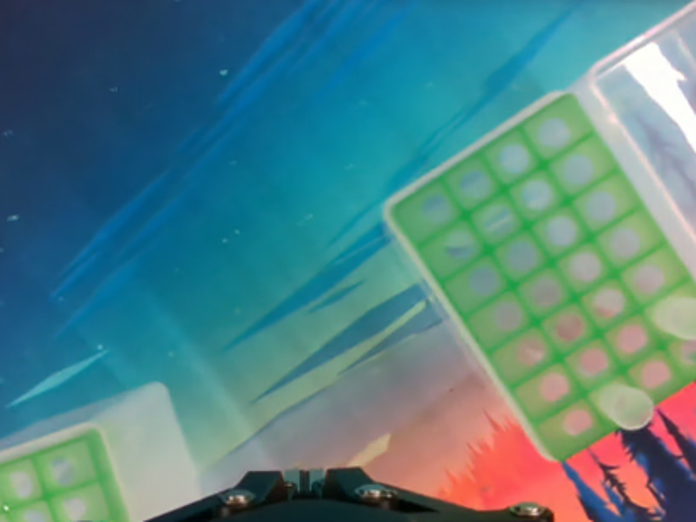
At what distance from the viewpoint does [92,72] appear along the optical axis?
433 millimetres

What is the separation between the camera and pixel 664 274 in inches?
11.96

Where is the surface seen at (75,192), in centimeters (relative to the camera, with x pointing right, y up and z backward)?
(-15.6, 3.9, -43.5)

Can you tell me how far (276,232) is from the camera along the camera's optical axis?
1.434 feet

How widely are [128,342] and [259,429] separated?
0.09m

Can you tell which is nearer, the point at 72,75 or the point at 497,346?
the point at 497,346

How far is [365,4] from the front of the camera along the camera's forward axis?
43.3cm

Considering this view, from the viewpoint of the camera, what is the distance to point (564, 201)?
304 mm

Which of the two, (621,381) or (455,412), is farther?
(455,412)

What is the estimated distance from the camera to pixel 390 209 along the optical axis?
308 mm

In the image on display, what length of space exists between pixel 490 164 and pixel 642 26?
191 mm

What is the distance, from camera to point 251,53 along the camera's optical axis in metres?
0.43

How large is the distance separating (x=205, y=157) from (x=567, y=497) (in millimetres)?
283

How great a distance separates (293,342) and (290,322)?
0.039 ft

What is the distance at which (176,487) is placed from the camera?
0.44m

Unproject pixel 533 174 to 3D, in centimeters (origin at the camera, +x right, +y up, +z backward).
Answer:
(7.2, 3.4, -30.4)

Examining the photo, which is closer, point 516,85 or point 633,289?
point 633,289

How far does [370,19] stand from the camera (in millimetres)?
433

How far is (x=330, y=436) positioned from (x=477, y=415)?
8.4 centimetres

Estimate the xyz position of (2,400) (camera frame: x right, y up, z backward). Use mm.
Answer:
(-201, -81, -438)

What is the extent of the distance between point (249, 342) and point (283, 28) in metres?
0.18
